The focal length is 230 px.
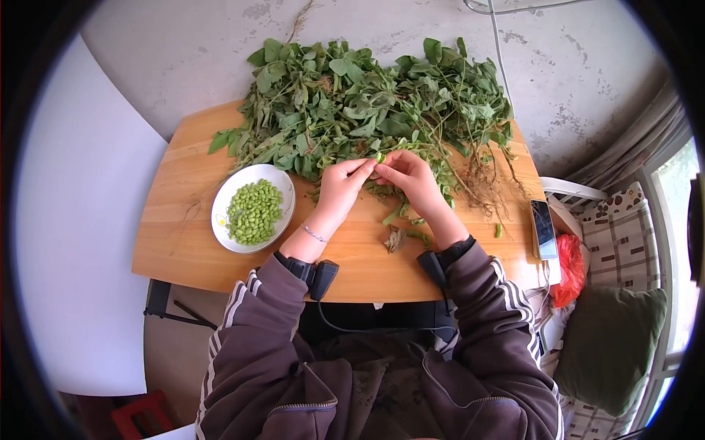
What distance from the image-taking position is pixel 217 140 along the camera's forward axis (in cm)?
51.2

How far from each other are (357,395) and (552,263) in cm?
49.8

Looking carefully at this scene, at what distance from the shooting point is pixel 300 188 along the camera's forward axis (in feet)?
1.51

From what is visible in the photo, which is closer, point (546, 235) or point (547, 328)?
point (546, 235)

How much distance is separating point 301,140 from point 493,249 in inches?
18.93

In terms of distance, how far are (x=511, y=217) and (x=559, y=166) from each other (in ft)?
2.85

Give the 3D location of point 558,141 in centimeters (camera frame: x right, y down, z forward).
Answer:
(90.2, -40.9, 67.8)

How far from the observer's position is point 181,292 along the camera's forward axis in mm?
1044

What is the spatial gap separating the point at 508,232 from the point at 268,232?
51.5 centimetres

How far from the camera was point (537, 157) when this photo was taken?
0.83m

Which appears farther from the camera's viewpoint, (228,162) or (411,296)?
(228,162)

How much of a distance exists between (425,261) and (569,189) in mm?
780

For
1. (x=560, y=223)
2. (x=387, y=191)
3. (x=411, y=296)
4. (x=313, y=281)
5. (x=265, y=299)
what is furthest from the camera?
(x=560, y=223)

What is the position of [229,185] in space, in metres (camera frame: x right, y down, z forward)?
(-0.302, -0.102, 0.445)

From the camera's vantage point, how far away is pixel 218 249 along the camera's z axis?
41.4 cm

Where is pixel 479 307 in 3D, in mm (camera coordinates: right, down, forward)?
(195, 127, 322)

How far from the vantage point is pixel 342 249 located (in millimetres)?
438

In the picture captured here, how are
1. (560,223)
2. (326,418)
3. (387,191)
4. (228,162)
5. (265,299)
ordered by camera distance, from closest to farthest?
(326,418)
(265,299)
(387,191)
(228,162)
(560,223)

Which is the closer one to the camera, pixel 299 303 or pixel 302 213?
pixel 299 303

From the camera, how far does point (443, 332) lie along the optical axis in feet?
1.63

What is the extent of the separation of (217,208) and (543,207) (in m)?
0.77

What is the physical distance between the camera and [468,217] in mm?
449

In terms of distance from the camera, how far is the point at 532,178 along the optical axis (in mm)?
482
